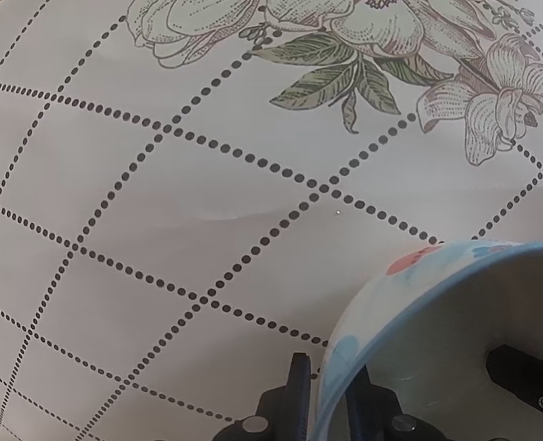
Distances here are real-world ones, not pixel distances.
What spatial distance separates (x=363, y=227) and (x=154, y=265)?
0.272 ft

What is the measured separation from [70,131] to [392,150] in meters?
0.132

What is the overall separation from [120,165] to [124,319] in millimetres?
65

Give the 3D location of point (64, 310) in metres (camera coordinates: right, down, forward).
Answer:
(-0.101, 0.037, 0.127)

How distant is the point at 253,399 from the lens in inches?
5.13

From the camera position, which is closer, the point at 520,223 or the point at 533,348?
the point at 533,348

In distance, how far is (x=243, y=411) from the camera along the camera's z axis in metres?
0.132

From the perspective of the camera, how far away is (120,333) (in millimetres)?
128

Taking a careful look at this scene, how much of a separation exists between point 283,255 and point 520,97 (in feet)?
0.420

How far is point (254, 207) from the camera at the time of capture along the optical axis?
11.8 centimetres

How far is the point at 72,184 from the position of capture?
0.119m

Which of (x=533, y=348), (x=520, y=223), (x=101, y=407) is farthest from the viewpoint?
(x=101, y=407)

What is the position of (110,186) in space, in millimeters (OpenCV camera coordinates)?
(-65, -16, 118)

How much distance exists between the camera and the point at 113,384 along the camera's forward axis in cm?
13.2

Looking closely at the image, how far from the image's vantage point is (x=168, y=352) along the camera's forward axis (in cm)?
12.8

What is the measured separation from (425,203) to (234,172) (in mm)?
73

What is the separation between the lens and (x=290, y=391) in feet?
0.284

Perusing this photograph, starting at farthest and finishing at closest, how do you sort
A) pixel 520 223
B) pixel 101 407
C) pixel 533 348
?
pixel 101 407
pixel 520 223
pixel 533 348

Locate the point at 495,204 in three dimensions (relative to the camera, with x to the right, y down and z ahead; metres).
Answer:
(0.094, -0.011, 0.114)

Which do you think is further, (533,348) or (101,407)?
(101,407)

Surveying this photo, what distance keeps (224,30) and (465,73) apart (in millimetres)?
97

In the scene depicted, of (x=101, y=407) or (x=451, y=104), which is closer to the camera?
(x=451, y=104)

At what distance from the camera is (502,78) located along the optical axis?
105 millimetres
